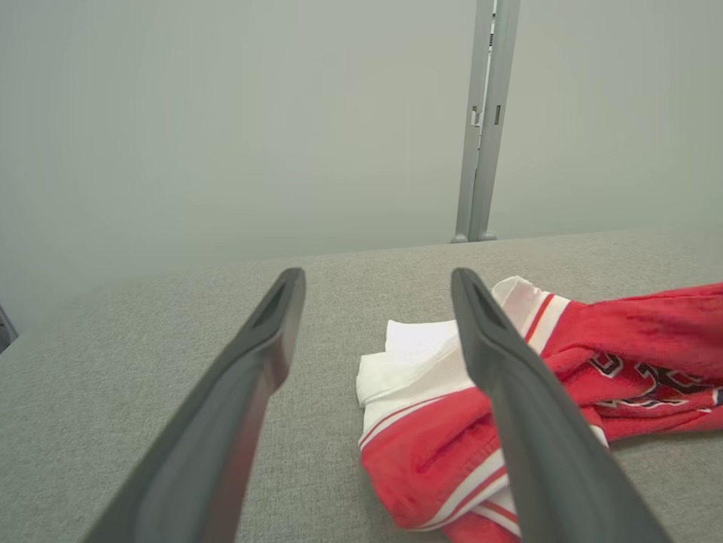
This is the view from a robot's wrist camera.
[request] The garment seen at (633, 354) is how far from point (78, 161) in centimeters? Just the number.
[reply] 80.5
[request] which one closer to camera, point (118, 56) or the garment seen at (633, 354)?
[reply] garment seen at (633, 354)
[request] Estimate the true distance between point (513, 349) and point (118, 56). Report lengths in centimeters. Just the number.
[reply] 72.4
